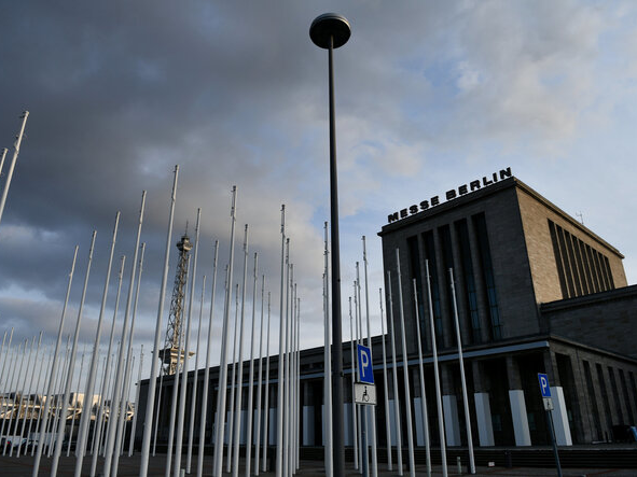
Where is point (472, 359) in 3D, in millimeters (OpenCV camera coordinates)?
(14281, 11197, 43367)

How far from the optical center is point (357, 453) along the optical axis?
28470 mm

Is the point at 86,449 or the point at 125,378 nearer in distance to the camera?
the point at 125,378

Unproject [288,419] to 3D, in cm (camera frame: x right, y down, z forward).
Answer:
(-152, 913, 2341)

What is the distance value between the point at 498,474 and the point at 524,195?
41.4m

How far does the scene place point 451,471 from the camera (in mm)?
26801

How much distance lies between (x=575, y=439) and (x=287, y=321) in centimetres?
2948

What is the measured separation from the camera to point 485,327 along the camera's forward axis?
5406 centimetres

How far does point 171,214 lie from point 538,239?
49.1m

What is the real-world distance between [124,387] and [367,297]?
65.3ft

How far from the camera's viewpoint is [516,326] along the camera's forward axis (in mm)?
52108

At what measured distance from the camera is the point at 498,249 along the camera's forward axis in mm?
55470

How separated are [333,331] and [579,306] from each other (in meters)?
49.8

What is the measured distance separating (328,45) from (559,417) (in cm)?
3527

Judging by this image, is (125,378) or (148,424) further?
(125,378)

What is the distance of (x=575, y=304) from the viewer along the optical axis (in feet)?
169

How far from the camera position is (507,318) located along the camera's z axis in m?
53.1

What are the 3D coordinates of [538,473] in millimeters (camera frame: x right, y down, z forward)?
(11289, 12072, 24089)

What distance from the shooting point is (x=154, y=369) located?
1666 centimetres

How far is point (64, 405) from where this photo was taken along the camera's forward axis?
62.2 ft

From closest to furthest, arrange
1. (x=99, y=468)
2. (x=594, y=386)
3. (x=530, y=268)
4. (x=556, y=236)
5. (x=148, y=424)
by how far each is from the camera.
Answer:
(x=148, y=424)
(x=99, y=468)
(x=594, y=386)
(x=530, y=268)
(x=556, y=236)

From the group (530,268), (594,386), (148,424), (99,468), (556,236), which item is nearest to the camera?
(148,424)

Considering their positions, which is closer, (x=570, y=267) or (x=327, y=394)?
(x=327, y=394)
